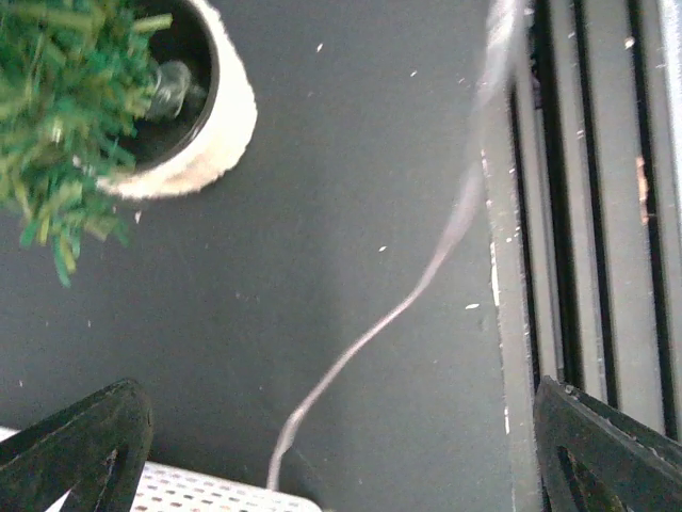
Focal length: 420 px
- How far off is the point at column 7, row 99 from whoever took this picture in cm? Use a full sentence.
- The point at column 7, row 99 is at a depth of 14.2cm.
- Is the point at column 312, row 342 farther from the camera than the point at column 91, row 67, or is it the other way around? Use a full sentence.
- Of the point at column 312, row 342 and the point at column 91, row 67, the one farther from the camera is the point at column 312, row 342.
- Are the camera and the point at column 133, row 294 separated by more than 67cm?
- No.
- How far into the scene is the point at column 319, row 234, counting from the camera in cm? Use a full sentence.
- Looking through the camera, the point at column 319, row 234 is about 25.8cm away.
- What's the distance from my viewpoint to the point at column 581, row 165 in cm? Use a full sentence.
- As far as I can tell, the point at column 581, row 165 is 23.9cm from the camera.
